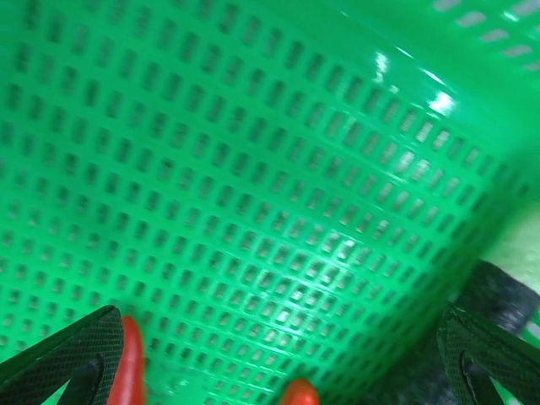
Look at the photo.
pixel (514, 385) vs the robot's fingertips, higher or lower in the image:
Lower.
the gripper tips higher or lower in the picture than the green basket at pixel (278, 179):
Lower.
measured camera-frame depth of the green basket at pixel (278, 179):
10.8 centimeters.
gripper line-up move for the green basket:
Left by 0.1 centimeters, then up by 3.2 centimeters.
